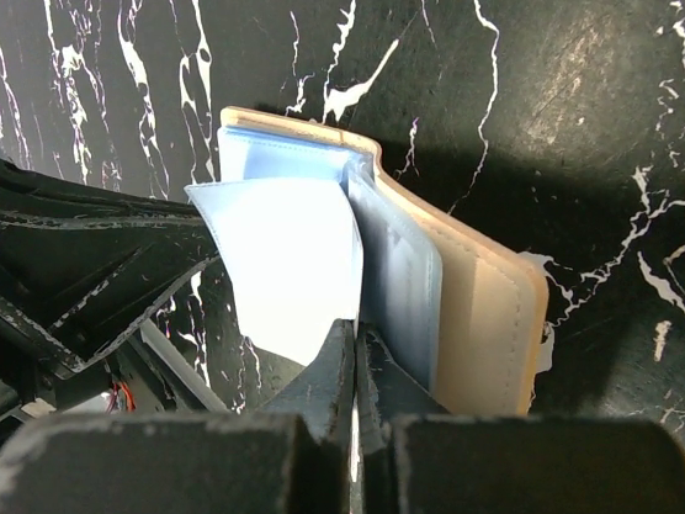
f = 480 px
measured distance point <142, 406> to the white credit card at <287, 266> (cm): 28.2
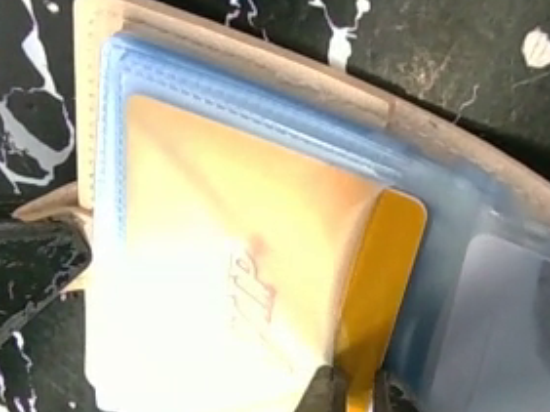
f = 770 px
measured distance point <392, 166> to the pale gold credit card at <219, 293> (cm): 4.5
